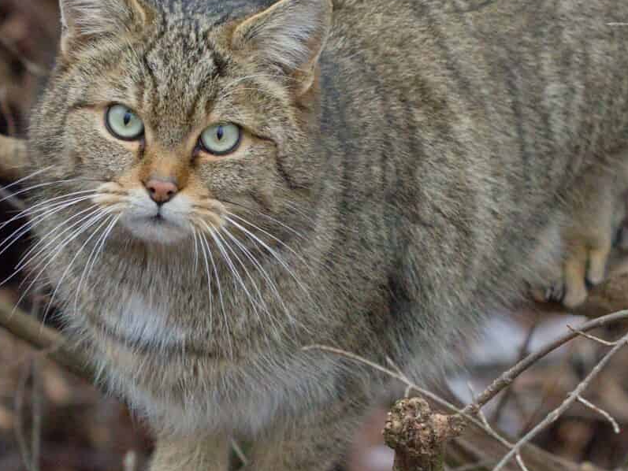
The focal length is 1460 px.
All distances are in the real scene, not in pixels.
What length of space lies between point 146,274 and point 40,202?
12.7 inches

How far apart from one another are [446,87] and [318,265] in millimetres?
675

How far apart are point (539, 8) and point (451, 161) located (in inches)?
21.3

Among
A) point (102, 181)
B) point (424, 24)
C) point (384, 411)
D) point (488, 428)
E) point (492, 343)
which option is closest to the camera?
point (488, 428)

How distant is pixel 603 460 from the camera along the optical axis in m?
6.64

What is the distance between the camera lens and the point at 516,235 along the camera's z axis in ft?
13.0

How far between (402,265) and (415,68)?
1.72 ft

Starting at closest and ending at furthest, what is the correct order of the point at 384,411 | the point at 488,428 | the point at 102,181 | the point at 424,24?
the point at 488,428
the point at 102,181
the point at 424,24
the point at 384,411

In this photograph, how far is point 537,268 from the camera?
13.7 feet

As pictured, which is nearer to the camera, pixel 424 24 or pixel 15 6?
pixel 424 24

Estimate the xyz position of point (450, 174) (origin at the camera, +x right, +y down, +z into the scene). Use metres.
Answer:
(0.35, -0.16, 3.71)

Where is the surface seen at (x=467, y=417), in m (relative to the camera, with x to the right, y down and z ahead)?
(0.24, 0.29, 2.30)

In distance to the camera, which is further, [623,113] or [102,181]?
[623,113]

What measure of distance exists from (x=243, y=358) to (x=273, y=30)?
2.51 feet

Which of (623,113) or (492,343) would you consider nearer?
(623,113)

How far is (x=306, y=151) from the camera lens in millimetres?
3335

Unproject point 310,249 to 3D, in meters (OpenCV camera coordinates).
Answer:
(-0.01, 0.03, 3.38)

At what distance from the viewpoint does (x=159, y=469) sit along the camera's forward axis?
3.68 m

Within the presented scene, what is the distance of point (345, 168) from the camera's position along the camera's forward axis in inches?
137

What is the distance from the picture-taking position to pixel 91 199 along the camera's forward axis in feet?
10.5

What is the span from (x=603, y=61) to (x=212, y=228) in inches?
58.1

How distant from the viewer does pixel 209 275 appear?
3287 millimetres

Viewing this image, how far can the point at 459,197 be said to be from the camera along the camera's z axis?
3720mm
